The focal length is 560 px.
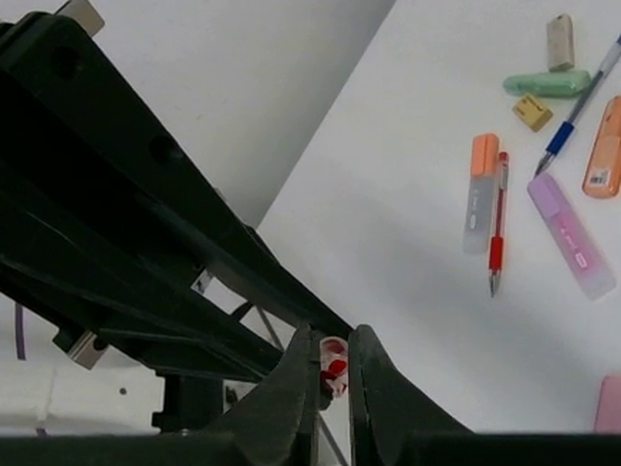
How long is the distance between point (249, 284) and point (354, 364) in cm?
6.1

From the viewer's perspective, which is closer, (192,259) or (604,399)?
(192,259)

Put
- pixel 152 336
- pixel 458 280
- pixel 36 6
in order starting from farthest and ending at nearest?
pixel 36 6, pixel 458 280, pixel 152 336

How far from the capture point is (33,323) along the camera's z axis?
838 mm

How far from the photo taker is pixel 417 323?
53.1 cm

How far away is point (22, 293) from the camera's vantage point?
0.18m

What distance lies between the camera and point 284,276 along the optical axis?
6.36 inches

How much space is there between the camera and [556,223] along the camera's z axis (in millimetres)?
435

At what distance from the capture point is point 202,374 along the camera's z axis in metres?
0.19

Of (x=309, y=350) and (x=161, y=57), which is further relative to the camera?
(x=161, y=57)

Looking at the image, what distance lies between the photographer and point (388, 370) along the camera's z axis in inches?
4.19

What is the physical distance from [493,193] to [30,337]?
0.70m

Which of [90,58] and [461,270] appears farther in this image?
[461,270]

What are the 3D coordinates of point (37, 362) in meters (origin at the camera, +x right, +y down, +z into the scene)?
(-0.240, 0.115, 0.503)

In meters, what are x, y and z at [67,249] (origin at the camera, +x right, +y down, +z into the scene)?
(-0.062, 0.004, 0.147)

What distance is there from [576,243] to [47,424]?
1.517 ft

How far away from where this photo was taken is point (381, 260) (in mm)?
598

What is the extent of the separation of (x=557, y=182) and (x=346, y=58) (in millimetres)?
470

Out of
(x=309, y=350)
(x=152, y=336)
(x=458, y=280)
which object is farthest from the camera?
(x=458, y=280)

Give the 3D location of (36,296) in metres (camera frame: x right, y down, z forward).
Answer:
(-0.084, 0.020, 0.176)

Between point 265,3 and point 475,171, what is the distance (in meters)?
0.41

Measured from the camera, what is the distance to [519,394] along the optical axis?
42.6 centimetres

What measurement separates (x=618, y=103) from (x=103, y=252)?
42.4 cm
